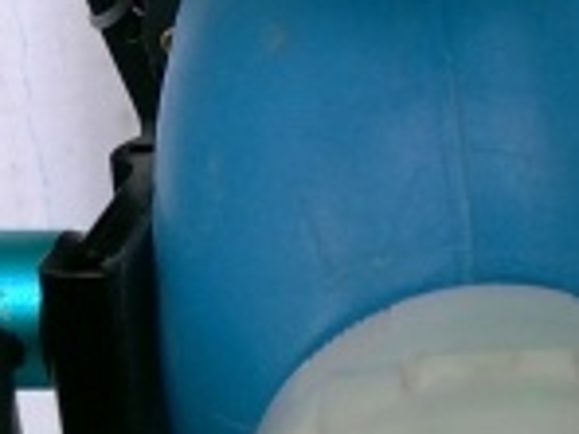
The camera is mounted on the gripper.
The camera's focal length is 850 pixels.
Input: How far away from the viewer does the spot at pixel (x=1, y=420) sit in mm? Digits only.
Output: 66
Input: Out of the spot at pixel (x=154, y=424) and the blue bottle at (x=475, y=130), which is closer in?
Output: blue bottle at (x=475, y=130)
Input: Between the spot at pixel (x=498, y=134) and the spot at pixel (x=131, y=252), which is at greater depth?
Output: spot at pixel (x=131, y=252)
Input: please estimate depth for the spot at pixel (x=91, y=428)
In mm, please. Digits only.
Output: 83
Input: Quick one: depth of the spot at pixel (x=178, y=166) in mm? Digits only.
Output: 74
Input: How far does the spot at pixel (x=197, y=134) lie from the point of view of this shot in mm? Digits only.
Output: 72
